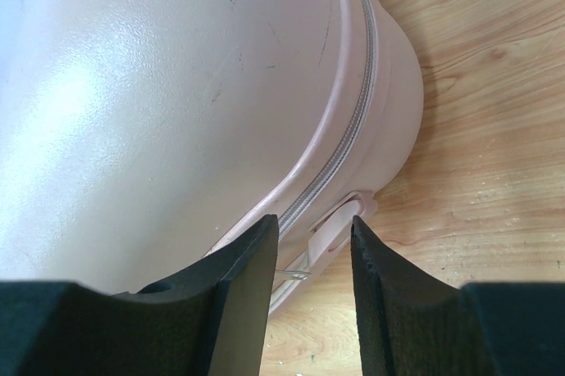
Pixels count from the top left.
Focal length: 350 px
Held up as a printed transparency and seen from its printed side, which side of the luggage at (199, 106) would the thin scratch at (554, 32) be on, left or right? -> right
Working rightmost-first in the camera view, which should be grasped before the other, the thin scratch at (554, 32) or the luggage at (199, 106)? -> the thin scratch
Does the luggage at (199, 106) miss out on being the more distant of it and the thin scratch at (554, 32) from the lens? -> yes
In a depth map where nearer surfaces are rendered brighter, which of the luggage at (199, 106) or the thin scratch at (554, 32) would appear brighter? -> the luggage
If a scanner read this picture from top to bottom, which of the luggage at (199, 106) or the thin scratch at (554, 32) would get scanned last? -> the luggage
